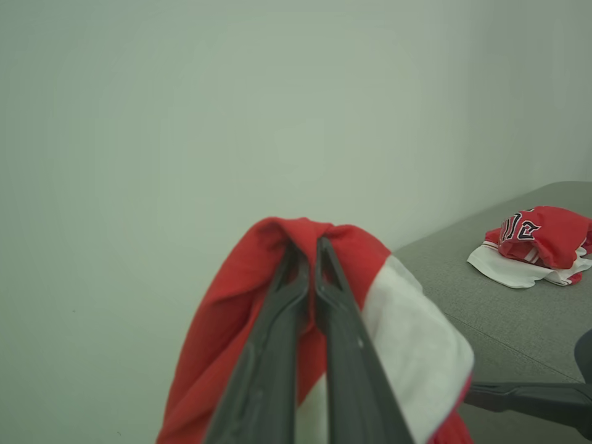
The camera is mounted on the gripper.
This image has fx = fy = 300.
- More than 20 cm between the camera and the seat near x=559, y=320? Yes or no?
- Yes.
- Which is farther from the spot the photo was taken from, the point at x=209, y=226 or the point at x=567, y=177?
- The point at x=567, y=177.
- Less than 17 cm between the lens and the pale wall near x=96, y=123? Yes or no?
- No.
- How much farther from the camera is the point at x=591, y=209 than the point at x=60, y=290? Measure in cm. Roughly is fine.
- 31 cm.
